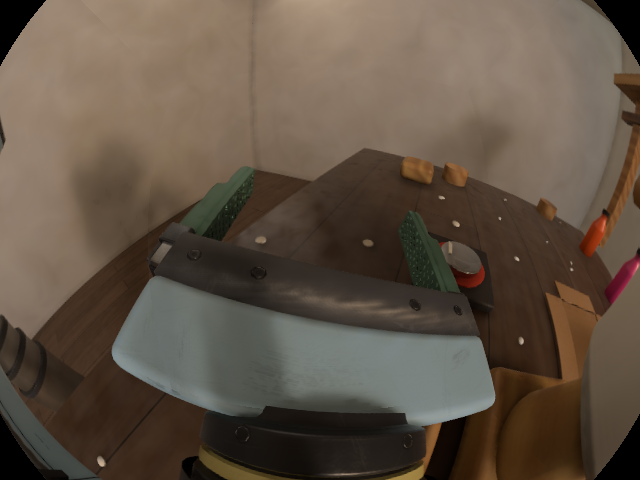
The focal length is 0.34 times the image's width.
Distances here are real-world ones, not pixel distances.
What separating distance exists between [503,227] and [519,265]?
13.9 cm

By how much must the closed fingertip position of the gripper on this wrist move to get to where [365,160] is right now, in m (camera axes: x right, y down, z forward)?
(0.135, -0.222, 0.500)

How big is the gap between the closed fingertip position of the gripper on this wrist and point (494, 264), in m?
0.328

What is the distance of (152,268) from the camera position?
6.3 cm

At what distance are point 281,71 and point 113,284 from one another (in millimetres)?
2392

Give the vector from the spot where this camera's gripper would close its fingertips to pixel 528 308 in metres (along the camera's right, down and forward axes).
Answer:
(0.306, 0.131, 0.062)

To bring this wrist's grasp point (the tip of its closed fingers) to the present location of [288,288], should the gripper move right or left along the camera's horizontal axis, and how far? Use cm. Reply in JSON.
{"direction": "left", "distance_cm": 1.7}

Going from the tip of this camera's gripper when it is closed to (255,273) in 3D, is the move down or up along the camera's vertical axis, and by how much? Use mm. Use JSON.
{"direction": "down", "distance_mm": 37}

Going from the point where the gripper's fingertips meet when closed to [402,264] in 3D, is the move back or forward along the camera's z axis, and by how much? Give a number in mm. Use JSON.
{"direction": "forward", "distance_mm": 139}

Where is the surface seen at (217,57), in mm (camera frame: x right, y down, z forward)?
(-975, -1736, 1413)

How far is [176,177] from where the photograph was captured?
1.637 meters

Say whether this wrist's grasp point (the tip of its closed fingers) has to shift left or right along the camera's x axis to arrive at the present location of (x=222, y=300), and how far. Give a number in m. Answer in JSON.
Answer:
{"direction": "left", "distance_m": 0.033}

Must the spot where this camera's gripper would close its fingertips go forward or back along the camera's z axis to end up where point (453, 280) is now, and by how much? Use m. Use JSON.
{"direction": "back", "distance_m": 0.049}

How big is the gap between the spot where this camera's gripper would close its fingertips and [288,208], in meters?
0.255

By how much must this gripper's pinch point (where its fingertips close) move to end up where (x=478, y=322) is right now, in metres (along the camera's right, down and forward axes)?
(0.187, 0.129, 0.058)

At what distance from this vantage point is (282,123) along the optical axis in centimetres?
209.3

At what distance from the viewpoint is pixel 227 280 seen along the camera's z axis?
55 millimetres

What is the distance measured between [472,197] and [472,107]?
1393mm

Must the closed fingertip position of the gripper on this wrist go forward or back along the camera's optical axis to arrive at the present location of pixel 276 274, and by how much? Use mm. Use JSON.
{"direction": "back", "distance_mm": 88}

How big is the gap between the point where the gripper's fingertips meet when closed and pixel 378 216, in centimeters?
25.5
